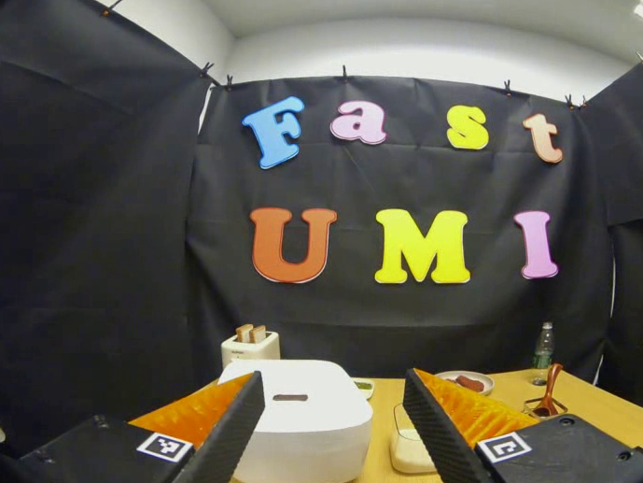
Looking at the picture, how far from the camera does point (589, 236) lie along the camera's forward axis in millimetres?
779

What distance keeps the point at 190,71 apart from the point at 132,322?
1140 millimetres

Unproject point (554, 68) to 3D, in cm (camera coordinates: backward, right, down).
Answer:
(-102.6, 131.4, -116.1)

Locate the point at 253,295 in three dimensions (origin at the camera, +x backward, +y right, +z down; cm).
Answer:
(-101.4, -24.1, 21.4)

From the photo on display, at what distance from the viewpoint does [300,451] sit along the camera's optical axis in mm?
282

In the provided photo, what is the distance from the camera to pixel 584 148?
32.95 inches

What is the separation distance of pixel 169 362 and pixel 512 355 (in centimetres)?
125.6

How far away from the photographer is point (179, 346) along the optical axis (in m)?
0.96

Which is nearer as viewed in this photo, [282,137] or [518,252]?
[518,252]

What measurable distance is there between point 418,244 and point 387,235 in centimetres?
11.2

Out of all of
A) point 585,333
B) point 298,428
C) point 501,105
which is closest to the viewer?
point 298,428

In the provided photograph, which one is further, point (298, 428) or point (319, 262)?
point (319, 262)

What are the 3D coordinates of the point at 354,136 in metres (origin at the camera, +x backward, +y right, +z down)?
(-1.072, 0.119, -0.455)

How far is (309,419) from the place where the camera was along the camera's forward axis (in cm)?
31.5

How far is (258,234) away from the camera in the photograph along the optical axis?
1056 mm

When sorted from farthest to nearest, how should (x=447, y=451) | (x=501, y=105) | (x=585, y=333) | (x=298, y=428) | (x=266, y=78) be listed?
1. (x=266, y=78)
2. (x=501, y=105)
3. (x=585, y=333)
4. (x=298, y=428)
5. (x=447, y=451)

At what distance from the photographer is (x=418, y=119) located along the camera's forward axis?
104.7 cm

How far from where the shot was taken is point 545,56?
3.462 feet

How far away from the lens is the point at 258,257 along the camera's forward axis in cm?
104.0

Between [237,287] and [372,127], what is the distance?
847 mm

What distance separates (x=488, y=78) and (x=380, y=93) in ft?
1.89

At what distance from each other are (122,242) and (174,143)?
0.47 meters

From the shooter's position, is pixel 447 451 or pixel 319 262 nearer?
pixel 447 451
